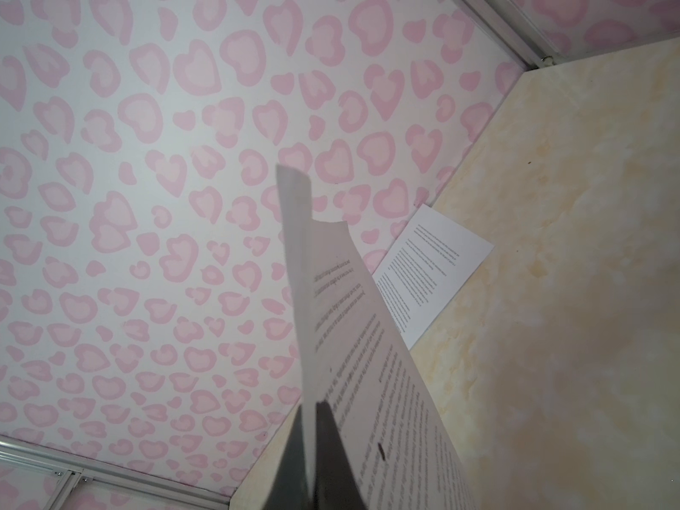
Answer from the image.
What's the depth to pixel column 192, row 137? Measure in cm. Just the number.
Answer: 47.0
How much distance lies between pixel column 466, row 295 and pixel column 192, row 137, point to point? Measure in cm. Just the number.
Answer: 48.8
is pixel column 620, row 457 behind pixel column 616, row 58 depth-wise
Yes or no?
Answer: no
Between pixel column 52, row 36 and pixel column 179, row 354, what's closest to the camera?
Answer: pixel column 52, row 36
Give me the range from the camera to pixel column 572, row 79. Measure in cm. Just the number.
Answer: 40.1
